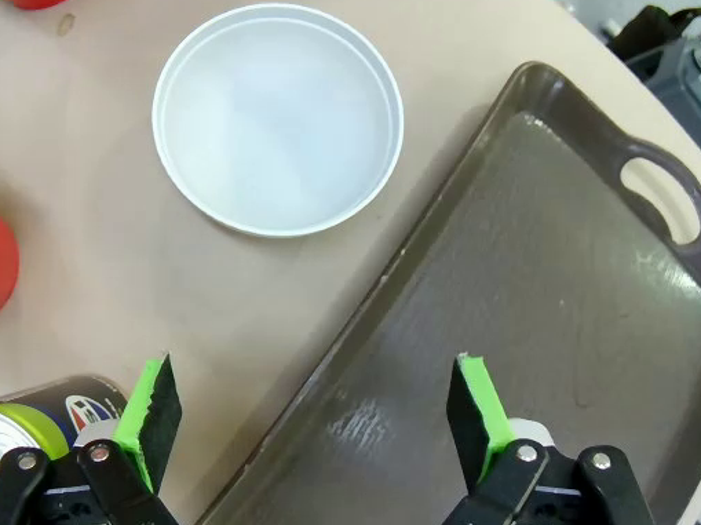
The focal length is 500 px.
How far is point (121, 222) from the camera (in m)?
0.247
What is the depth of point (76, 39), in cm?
26.0
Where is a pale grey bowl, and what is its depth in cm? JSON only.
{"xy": [276, 119], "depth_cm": 26.3}
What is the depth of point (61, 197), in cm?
24.4
